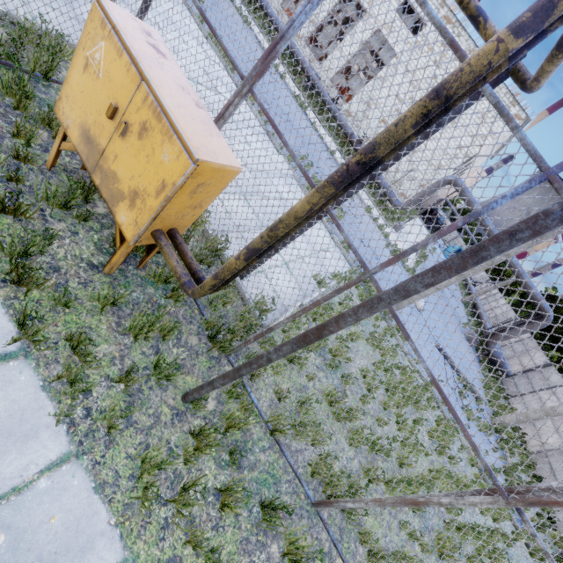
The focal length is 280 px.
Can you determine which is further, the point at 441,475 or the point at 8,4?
the point at 441,475

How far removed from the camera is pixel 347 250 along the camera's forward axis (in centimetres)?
1040

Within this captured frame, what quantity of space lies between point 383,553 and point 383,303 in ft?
14.6

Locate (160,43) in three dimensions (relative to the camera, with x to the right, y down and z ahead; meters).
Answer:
(-1.23, -2.42, 2.87)

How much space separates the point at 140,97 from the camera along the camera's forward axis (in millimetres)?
2461

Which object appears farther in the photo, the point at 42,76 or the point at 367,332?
the point at 367,332

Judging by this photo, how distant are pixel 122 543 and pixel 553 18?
450cm

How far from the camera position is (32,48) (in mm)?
4359

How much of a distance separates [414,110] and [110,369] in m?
3.49

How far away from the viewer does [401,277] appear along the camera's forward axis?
15.5m

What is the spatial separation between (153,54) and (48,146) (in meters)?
2.21

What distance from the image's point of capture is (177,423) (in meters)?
3.20

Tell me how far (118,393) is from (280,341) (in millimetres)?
2948

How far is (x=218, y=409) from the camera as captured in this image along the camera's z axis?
3654 mm

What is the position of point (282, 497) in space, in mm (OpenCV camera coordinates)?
(17, 2842, 3705)

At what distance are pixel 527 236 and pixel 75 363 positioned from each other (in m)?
3.74

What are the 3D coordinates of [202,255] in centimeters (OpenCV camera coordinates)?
(-129, -42, 461)

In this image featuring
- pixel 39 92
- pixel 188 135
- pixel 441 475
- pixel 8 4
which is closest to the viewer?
pixel 188 135

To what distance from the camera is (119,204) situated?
292 centimetres

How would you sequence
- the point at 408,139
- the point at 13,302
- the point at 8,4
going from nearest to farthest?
the point at 408,139, the point at 13,302, the point at 8,4

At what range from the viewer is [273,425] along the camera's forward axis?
4031 millimetres

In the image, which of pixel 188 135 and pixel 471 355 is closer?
pixel 188 135

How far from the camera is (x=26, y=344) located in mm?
2582
